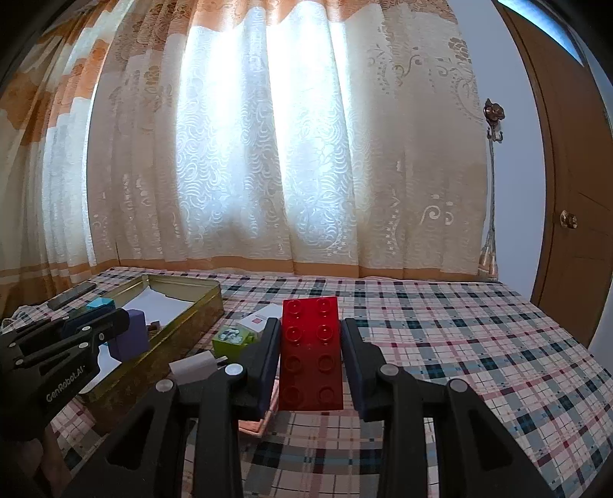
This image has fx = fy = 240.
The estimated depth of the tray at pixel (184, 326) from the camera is 0.256 m.
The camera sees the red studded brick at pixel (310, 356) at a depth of 0.107 m.
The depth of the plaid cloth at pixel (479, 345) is 0.254 m.
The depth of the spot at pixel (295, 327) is 0.115 m.
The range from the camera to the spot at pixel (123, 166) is 0.485 m.
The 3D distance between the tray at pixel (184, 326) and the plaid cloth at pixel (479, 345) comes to 0.397 m.
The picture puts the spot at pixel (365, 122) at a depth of 0.416 m.
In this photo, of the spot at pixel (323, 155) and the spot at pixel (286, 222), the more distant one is the spot at pixel (286, 222).
